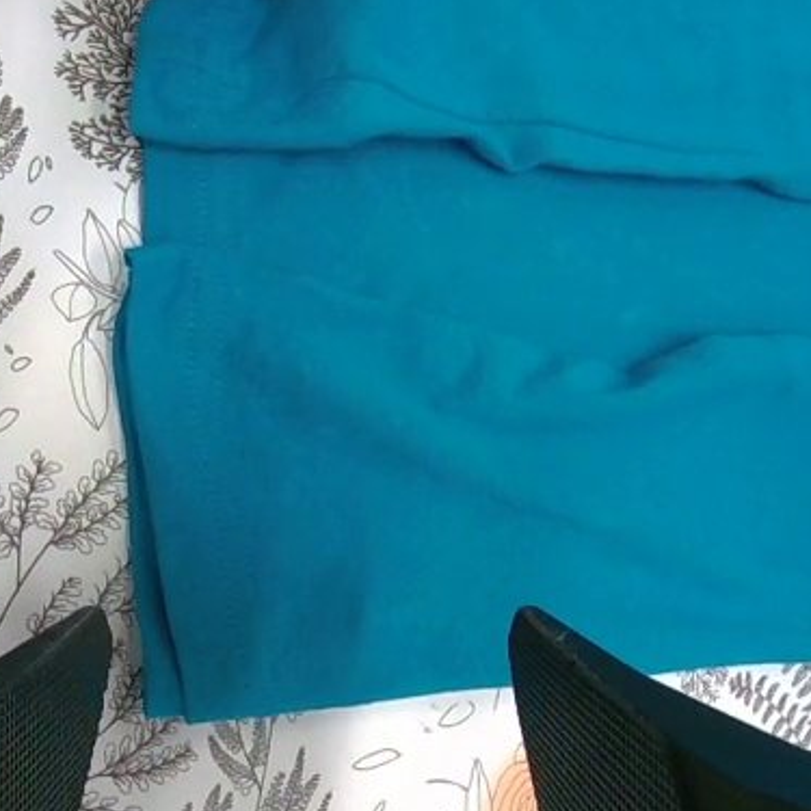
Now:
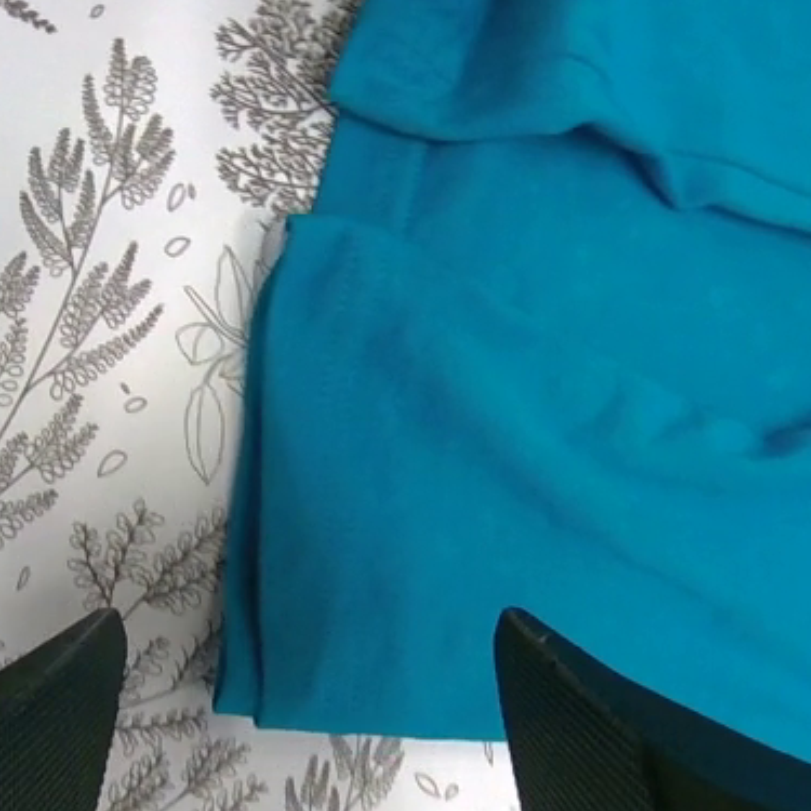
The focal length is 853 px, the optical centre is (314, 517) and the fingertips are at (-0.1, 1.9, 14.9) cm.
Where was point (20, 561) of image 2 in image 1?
out of view
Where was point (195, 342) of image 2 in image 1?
[70, 300]
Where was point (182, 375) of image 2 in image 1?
[61, 331]
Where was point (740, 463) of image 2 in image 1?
[604, 399]
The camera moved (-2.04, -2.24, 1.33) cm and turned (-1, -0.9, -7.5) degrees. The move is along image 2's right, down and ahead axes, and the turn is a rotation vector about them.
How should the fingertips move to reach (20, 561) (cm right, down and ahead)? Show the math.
Match in image 1: out of view, so can't triangulate
Depth by eye: about 17.2 cm
Right of the camera = (x - centre x) * depth / focal length = (20 - 314) * 17.2 / 853 = -5.9 cm
Down from the camera = (y - centre y) * depth / focal length = (561 - 517) * 17.2 / 853 = 0.9 cm
From the fingertips = (right, down, depth) - fingertips = (-5.9, 0.9, 17.2) - (-0.1, 1.9, 14.9) = (-5.8, -1.0, 2.3) cm
Between the fingers? no
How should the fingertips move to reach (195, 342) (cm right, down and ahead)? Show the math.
Match in image 1: (70, 300)
Lens distortion: small
Corrected for the turn = (70, 300) rotated by (1, 0.9, 7.5) degrees = (115, 256)
Shift in y = 256 - 342 = -86 px
Pixels from centre = 256 - 517 = -261 px
Depth = (focal length * move down - pixels from centre * move ahead) / shift = (853 * (-2.24) - (-261) * 1.33) / (-86) = (-1910.72 - (-347.13)) / (-86) = -1563.59 / (-86) = 18.2 cm
Right of the camera = (x - centre x) * depth / focal length = (195 - 314) * 18.2 / 853 = -2.5 cm
Down from the camera = (y - centre y) * depth / focal length = (342 - 517) * 18.2 / 853 = -3.7 cm
From the fingertips = (right, down, depth) - fingertips = (-2.5, -3.7, 18.2) - (-0.1, 1.9, 14.9) = (-2.4, -5.6, 3.3) cm
Between the fingers? no
